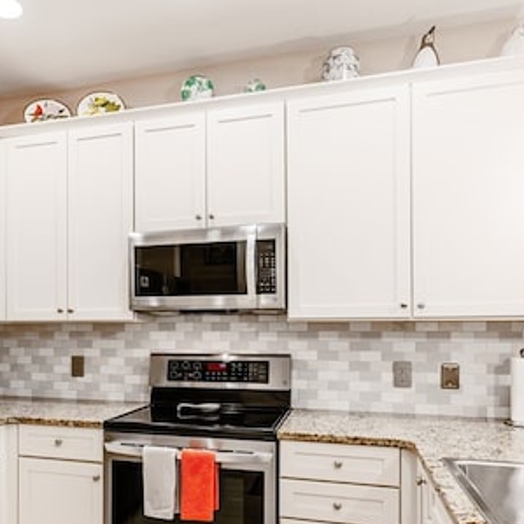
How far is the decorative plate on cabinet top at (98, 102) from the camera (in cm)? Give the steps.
Endpoints: (77, 107), (123, 100)
Real size ≈ 24.9 cm
Apparent size = √((123 - 77)² + (107 - 100)²) = 47 px
Focal length ≈ 540 px
Depth = focal length × real size / apparent size = 540 × 24.9 / 47 = 286.1 cm
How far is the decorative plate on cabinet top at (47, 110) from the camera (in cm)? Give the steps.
Endpoints: (22, 116), (70, 109)
Real size ≈ 26.7 cm
Apparent size = √((70 - 22)² + (116 - 109)²) = 49 px
Depth = focal length × real size / apparent size = 540 × 26.7 / 49 = 294.2 cm
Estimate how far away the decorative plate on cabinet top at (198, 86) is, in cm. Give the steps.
Endpoints: (180, 88), (214, 88)
Real size ≈ 16.6 cm
Apparent size = 214 - 180 = 34 px
Depth = focal length × real size / apparent size = 540 × 16.6 / 34 = 263.6 cm
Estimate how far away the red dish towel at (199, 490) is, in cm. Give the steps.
Endpoints: (199, 448), (198, 522)
Real size ≈ 29.5 cm
Apparent size = √((199 - 198)² + (522 - 448)²) = 74 px
Depth = focal length × real size / apparent size = 540 × 29.5 / 74 = 215.3 cm
